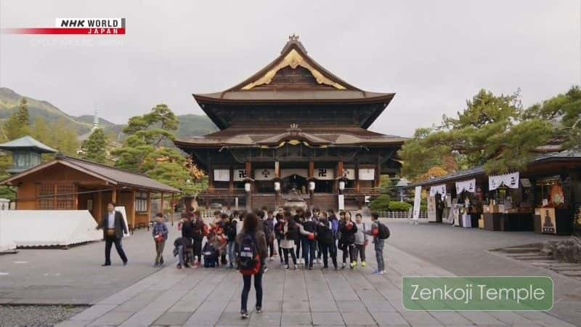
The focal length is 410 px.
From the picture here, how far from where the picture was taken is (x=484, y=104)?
32750 millimetres

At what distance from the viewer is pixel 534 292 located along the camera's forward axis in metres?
7.42

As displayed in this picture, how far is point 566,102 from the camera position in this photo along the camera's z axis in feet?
31.9

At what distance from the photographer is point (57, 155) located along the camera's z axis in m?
15.9

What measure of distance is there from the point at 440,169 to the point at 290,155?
14.8 meters

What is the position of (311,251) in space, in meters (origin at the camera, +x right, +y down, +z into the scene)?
(0.51, 2.18, 10.10)

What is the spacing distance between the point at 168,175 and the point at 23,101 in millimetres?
27416

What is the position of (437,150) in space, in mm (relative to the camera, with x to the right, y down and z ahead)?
(5057, -462, 14070)

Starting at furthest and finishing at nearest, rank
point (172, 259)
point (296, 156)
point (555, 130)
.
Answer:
point (296, 156) > point (172, 259) > point (555, 130)

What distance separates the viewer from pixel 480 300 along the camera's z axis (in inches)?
273

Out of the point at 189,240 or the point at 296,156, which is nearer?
the point at 189,240

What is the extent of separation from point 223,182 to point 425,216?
1875 centimetres

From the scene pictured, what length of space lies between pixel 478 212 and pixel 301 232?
15.7m

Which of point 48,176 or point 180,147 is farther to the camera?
point 180,147

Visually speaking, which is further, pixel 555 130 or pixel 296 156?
pixel 296 156

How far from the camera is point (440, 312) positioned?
20.4 feet

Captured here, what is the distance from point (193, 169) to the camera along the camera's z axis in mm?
36469

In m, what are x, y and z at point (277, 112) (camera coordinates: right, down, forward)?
(-1.28, -5.10, 41.31)

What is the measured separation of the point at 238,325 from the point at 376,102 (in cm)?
3672

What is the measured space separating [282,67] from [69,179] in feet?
95.1

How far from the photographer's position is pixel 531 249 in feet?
37.8

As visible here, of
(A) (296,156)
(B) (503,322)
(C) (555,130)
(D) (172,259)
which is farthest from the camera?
(A) (296,156)

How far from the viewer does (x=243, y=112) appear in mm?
41375
